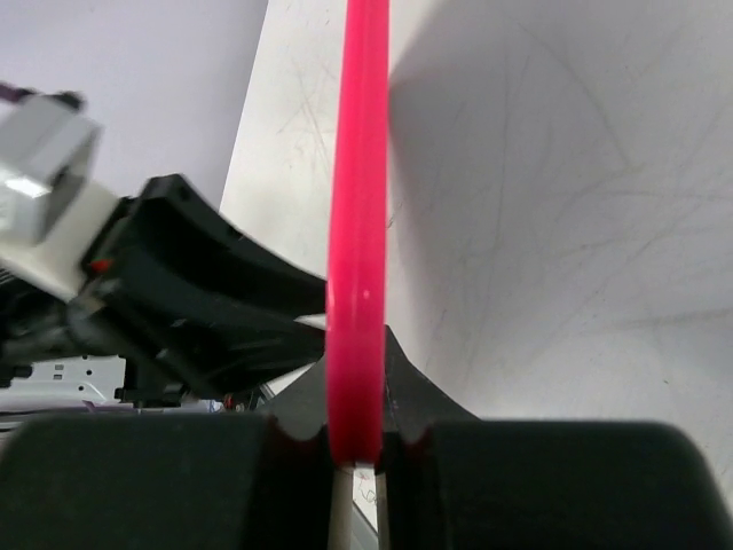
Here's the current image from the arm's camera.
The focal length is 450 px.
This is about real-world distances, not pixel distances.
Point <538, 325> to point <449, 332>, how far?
approx 71 mm
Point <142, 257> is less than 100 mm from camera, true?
Nope.
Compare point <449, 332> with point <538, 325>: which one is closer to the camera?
The nearer one is point <538, 325>.
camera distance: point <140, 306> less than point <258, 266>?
Yep.
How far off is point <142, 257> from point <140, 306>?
Somewhere around 21 mm.
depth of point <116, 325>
199 mm, roughly.
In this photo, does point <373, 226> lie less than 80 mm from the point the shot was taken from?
Yep.
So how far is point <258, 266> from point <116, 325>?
About 73 mm.
